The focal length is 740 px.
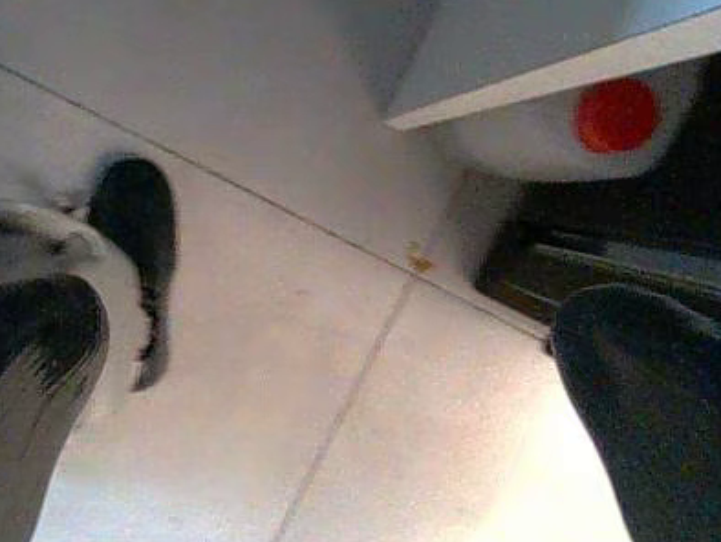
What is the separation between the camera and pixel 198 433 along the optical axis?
65.7 centimetres

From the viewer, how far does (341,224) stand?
65.1cm

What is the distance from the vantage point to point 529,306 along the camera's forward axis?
59.8 cm

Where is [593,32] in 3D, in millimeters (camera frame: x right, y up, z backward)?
(95, 99, -314)

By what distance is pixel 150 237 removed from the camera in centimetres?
58.9

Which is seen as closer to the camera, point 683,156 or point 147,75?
point 683,156

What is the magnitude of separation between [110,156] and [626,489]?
0.575 m

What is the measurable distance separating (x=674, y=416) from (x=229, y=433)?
0.611 metres

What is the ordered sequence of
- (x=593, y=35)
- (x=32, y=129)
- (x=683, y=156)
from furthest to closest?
(x=32, y=129), (x=683, y=156), (x=593, y=35)

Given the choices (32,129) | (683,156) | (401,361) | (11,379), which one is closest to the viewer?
(11,379)

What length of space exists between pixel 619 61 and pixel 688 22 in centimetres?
5.0

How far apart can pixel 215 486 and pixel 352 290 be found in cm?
21.5

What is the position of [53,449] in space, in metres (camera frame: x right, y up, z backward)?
(-0.039, -0.023, -0.091)

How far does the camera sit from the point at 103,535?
0.655 m

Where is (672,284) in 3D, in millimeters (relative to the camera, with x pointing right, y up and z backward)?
(168, -7, -428)

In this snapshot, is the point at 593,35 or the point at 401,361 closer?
the point at 593,35

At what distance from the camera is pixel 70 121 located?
23.30 inches

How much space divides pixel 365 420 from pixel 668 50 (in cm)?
47.5

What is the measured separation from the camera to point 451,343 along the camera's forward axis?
0.684 meters

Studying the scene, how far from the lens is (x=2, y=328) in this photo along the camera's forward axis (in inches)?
2.93

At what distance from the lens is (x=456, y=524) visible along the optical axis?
71.3 centimetres

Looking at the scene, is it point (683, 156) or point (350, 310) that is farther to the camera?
point (350, 310)
